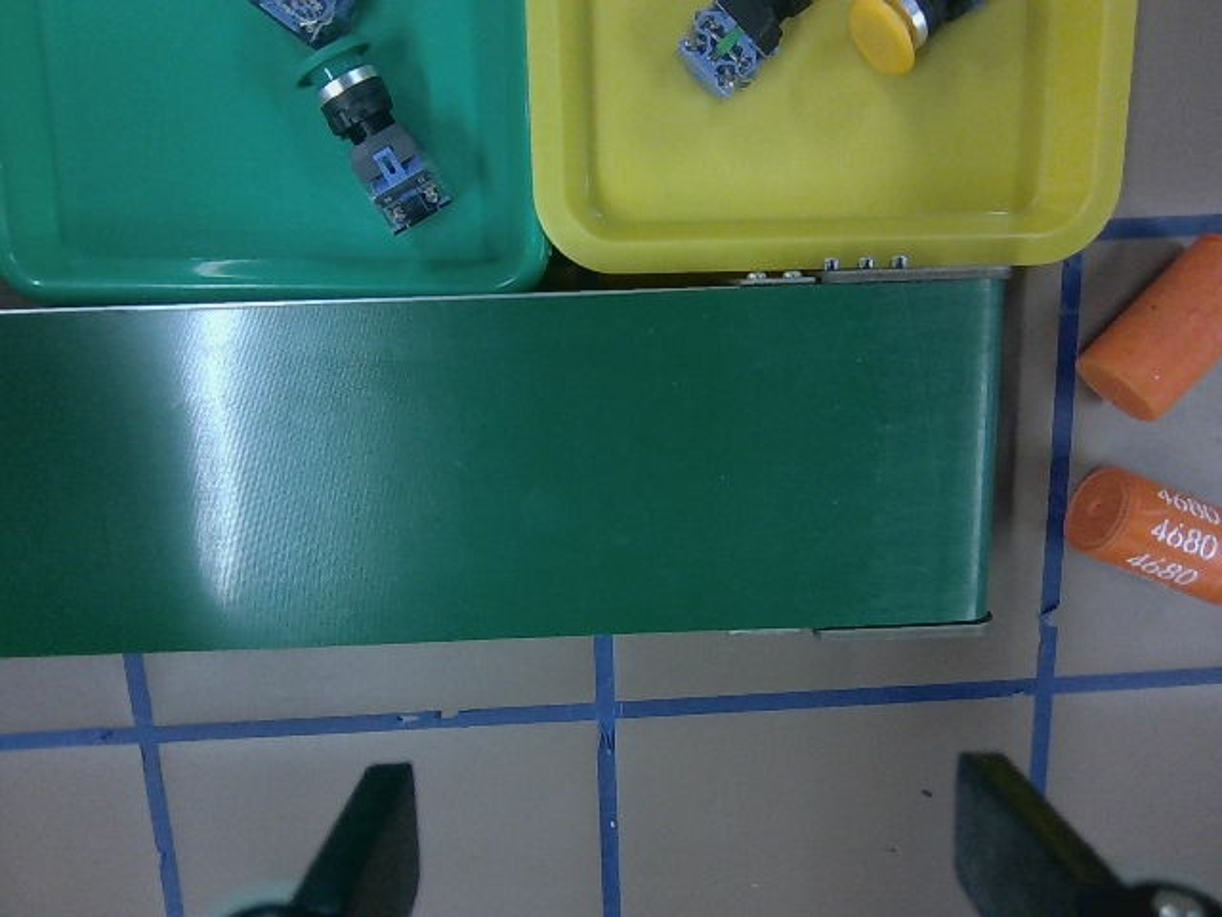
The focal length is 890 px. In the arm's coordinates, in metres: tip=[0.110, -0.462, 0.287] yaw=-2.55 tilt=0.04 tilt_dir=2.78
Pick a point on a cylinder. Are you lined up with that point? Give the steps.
Cylinder: at (1135, 524)
Where the gripper would land: (631, 518)
Error right in the image ≈ 0.245 m
Error up in the image ≈ -0.019 m
Image right, in the arm's axes = (cos(yaw), sin(yaw)) = (cos(-2.55), sin(-2.55)) = (-0.830, -0.558)
Image up, in the arm's axes = (-sin(yaw), cos(yaw)) = (0.558, -0.830)
Move = error right × image right + error up × image up = 0.245 × (-0.830, -0.558) + (-0.019) × (0.558, -0.830) = (-0.214, -0.121) m
New position = tip + move = (0.110, -0.462) + (-0.214, -0.121) = (-0.104, -0.583) m
Distance to move = √((-0.214)² + (-0.121)²) = 0.246 m
Lined up (within 0.02 m)? 0.246 ≥ 0.02, so no
